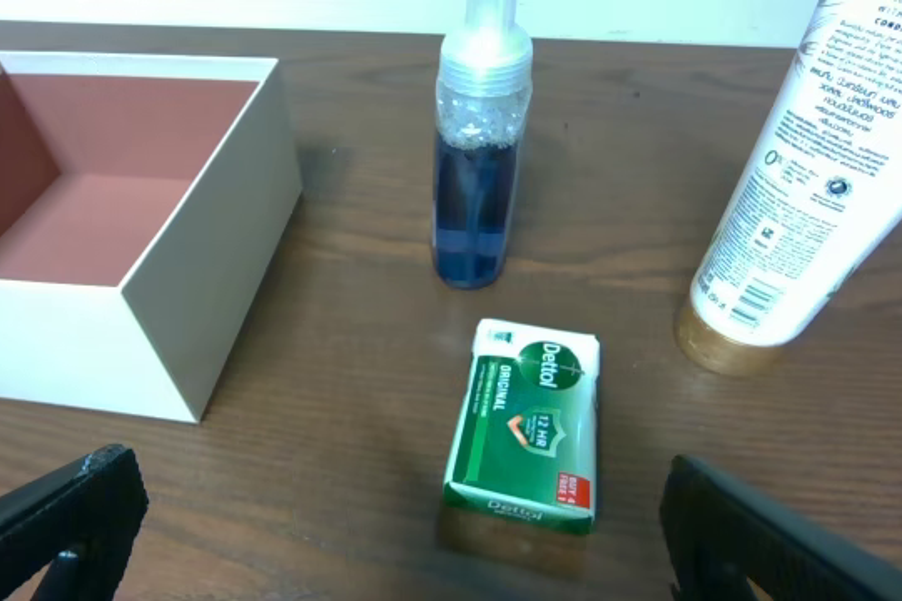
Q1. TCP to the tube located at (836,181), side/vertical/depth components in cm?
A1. 15.3 right, 3.1 up, 11.5 forward

